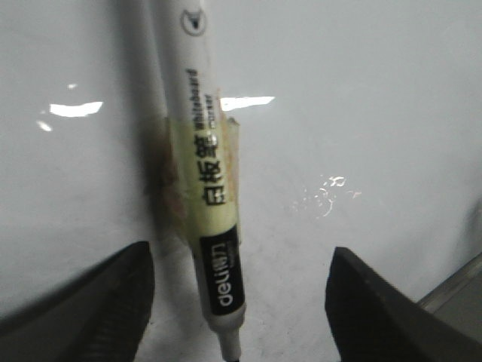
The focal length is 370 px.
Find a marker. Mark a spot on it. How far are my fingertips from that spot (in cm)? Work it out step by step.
Where the fingertips would meet: pixel (240, 271), depth ~ 11.6 cm
Marker: pixel (199, 139), depth ~ 9.5 cm
Forward = object depth - fingertip depth = 9.5 - 11.6 = -2.1 cm
Right of the fingertips ~ -1.0 cm
Down from the fingertips ~ -4.0 cm
Distance = sqrt(forward**2 + right**2 + down**2) = sqrt((-2.1)**2 + (-1.0)**2 + (-4.0)**2) = 4.6 cm
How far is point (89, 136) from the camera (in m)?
0.10
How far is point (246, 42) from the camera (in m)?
0.13
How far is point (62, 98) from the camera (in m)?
0.10
